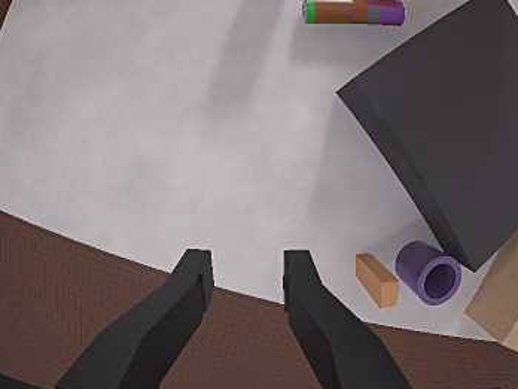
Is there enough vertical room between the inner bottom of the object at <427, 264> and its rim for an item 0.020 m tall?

Yes

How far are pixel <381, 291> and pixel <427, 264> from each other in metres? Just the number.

0.038

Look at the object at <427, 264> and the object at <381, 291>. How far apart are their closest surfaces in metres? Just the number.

0.019

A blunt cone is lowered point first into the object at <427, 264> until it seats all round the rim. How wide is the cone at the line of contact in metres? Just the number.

0.024

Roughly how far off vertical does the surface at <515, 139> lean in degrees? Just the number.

90

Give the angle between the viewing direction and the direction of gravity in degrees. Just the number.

7

